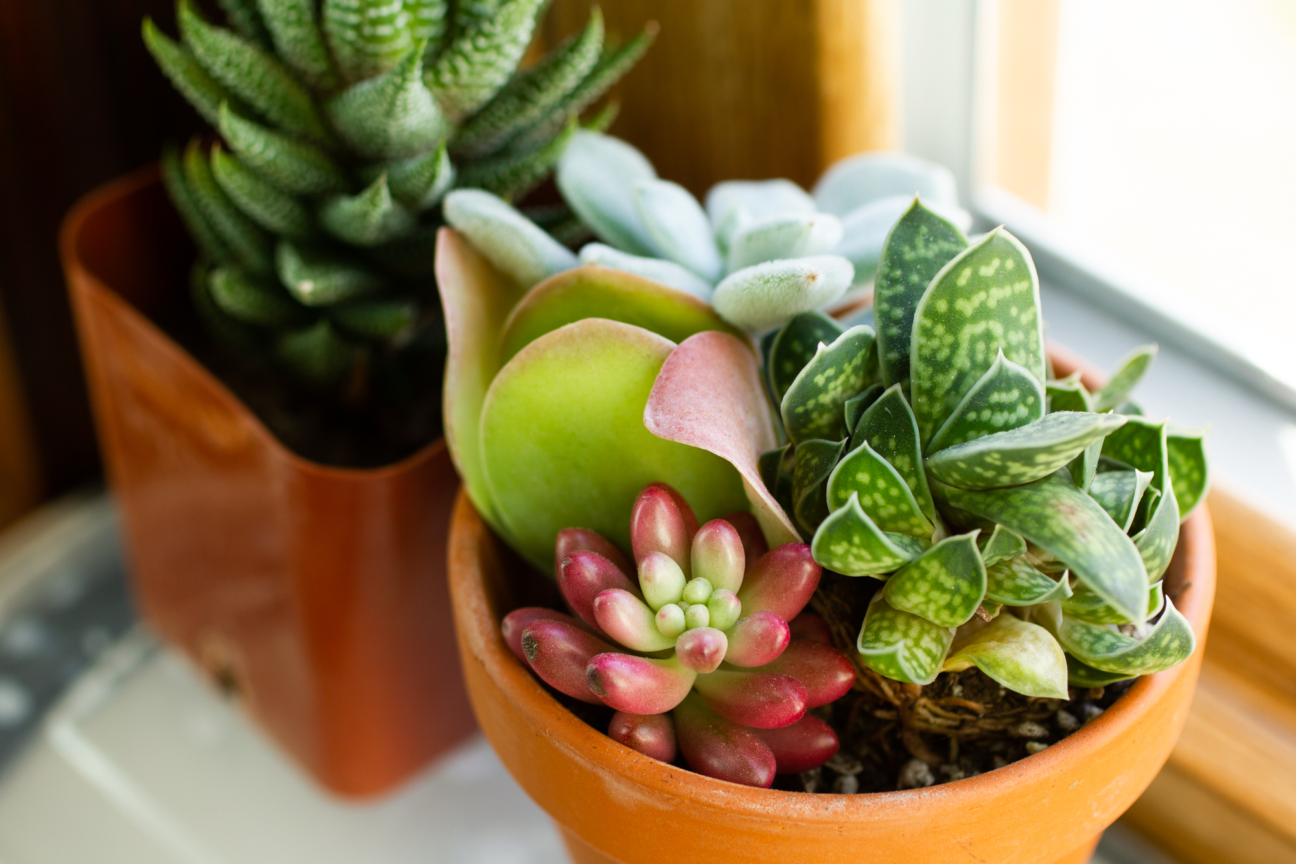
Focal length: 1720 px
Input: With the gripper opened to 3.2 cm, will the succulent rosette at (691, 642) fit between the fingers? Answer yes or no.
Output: no
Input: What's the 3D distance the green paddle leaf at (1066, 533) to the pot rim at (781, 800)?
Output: approximately 5.2 cm
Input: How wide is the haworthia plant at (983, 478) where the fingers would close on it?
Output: approximately 5.2 cm
